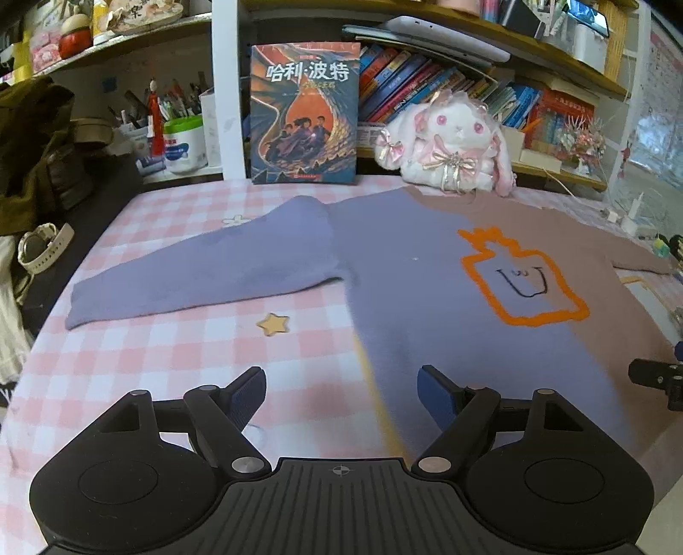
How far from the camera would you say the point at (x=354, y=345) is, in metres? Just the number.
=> 0.248
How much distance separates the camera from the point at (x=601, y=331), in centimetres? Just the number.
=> 25.6
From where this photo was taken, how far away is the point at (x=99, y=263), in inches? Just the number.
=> 12.3
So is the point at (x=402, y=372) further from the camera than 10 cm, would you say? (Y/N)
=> Y
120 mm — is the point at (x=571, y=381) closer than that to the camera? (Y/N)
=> N
